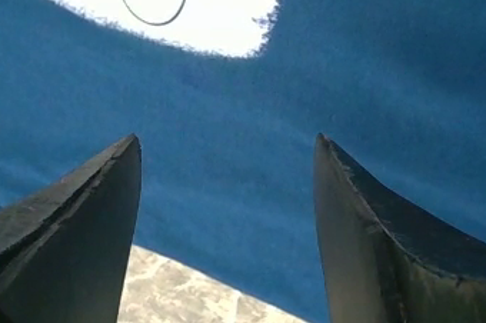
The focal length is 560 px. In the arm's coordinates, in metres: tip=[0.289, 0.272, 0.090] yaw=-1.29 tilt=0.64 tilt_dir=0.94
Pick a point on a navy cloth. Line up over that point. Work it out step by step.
Navy cloth: pixel (462, 0)
Going straight down, the gripper lands at: (314, 64)
Error right in the picture ≈ 0.049 m
Error up in the picture ≈ 0.030 m
Picture right, in the arm's axes = (cos(yaw), sin(yaw)) = (cos(-1.29), sin(-1.29)) = (0.277, -0.961)
Picture up, in the arm's axes = (-sin(yaw), cos(yaw)) = (0.961, 0.277)
Move = error right · picture right + error up · picture up = 0.049 · (0.277, -0.961) + 0.030 · (0.961, 0.277) = (0.042, -0.039) m
Goal = tip + move = (0.289, 0.272) + (0.042, -0.039) = (0.331, 0.233) m
Distance to move = √(0.042² + (-0.039)²) = 0.057 m
Lined up already (within 0.02 m)? 0.057 ≥ 0.02, so no
